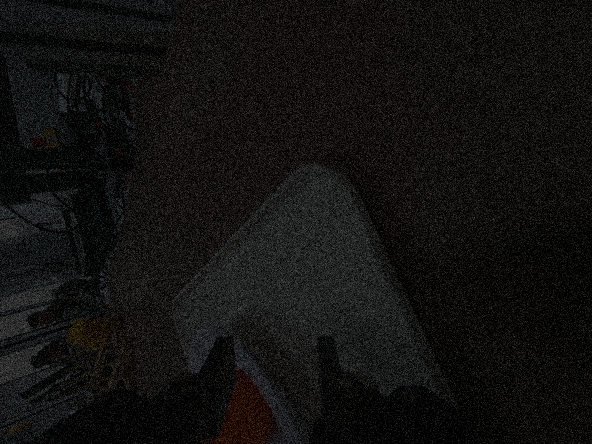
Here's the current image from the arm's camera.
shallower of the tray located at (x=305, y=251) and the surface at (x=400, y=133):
The surface at (x=400, y=133)
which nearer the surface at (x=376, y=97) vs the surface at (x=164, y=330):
The surface at (x=376, y=97)
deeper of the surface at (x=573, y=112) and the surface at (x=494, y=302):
The surface at (x=494, y=302)
